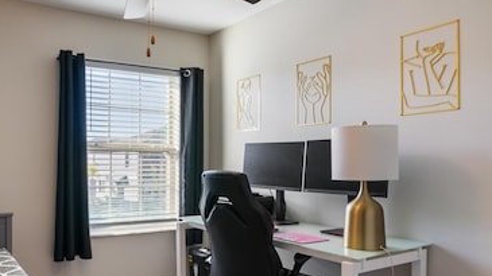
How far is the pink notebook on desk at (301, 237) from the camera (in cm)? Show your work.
Edge pixels: (275, 234), (328, 240)
Actual span ≈ 30.4 cm
Span in the image = sqrt((328 - 275)^2 + (240 - 234)^2) = 53 px
Focal length ≈ 410 px
Distance = focal length * actual span / span in the image = 410 * 30.4 / 53 = 235.2 cm
